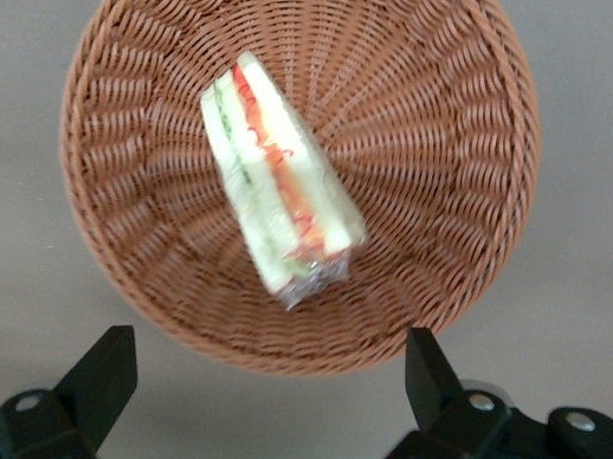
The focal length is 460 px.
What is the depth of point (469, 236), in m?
0.301
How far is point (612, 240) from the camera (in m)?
0.338
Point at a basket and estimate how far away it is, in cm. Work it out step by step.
Position in the image: (447, 76)
Opposite edges: (91, 251), (507, 19)
Size in pixels = sqrt((507 - 91)^2 + (251 - 19)^2) = 476 px
Actual size ≈ 29.0 cm
Distance = focal length * actual size / size in pixels = 460 * 29.0 / 476 = 28.0 cm
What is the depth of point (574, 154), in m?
0.326
